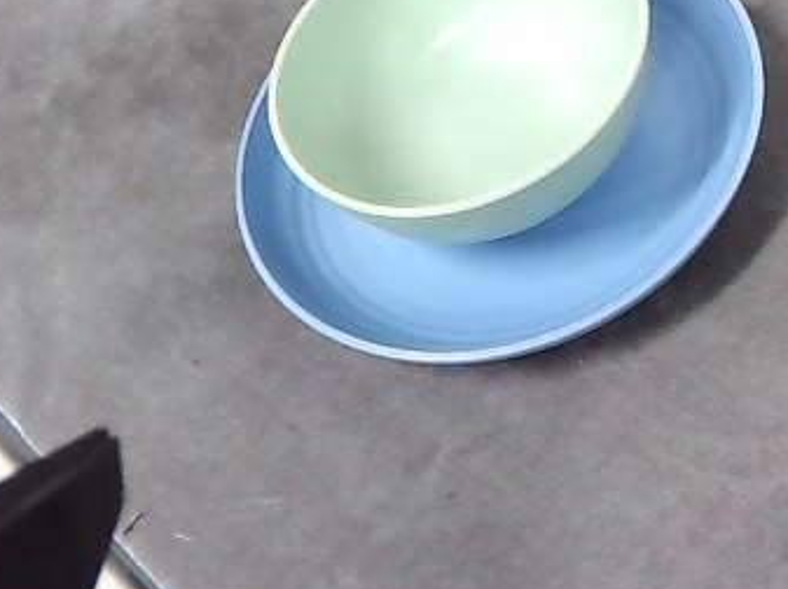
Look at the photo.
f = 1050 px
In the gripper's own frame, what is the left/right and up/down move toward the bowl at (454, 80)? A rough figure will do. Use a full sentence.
To center the bowl at (454, 80) on the tool axis, the gripper moves 2 cm to the left and 3 cm down.
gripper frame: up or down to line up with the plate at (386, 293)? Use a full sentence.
In the end effector's frame, the vertical direction toward the plate at (386, 293) is down.
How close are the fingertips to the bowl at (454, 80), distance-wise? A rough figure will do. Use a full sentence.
Distance from the claw tips to the bowl at (454, 80) is estimated at 30 cm.
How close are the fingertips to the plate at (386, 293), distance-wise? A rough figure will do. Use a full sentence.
Distance from the claw tips to the plate at (386, 293) is estimated at 26 cm.
